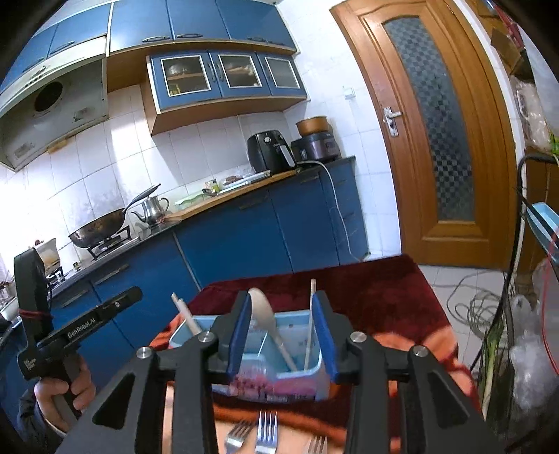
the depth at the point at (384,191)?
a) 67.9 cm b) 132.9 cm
b
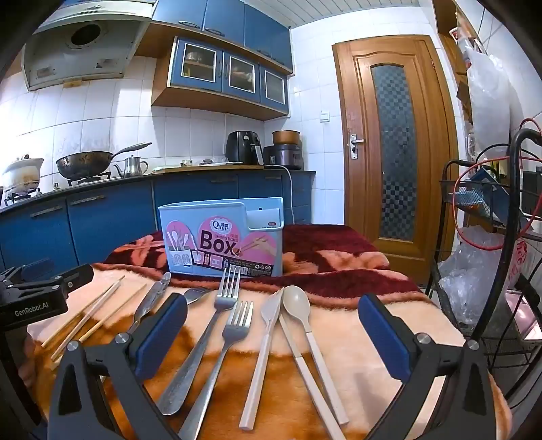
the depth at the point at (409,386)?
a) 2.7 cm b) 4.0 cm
b
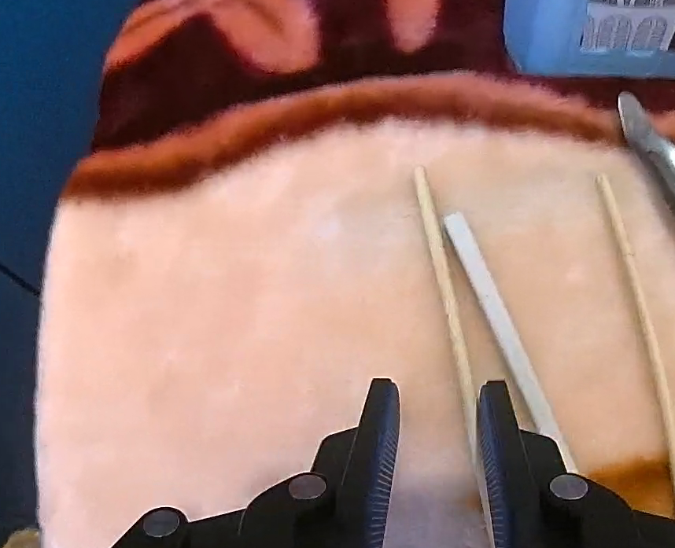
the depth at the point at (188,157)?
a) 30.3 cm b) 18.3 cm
b
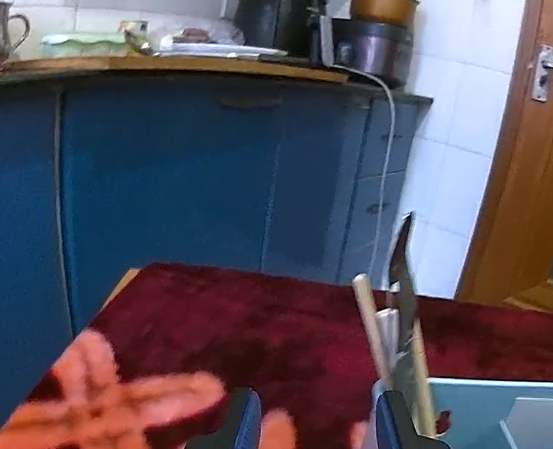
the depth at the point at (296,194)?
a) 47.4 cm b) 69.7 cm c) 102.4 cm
c
